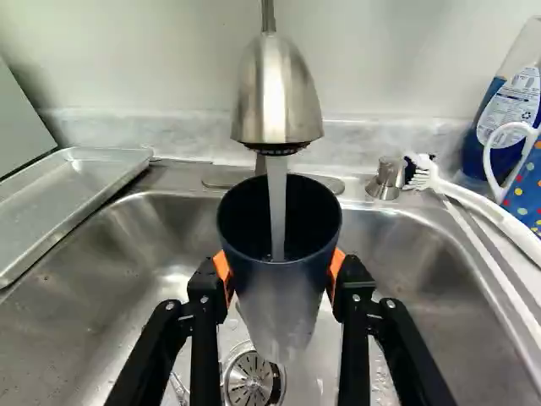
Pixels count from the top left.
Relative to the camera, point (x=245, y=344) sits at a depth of 0.364 m.
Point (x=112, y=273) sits 0.336 m from the camera.
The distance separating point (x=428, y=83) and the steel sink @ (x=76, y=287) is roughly 0.635 m.
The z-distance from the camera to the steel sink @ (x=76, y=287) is 0.283 m.
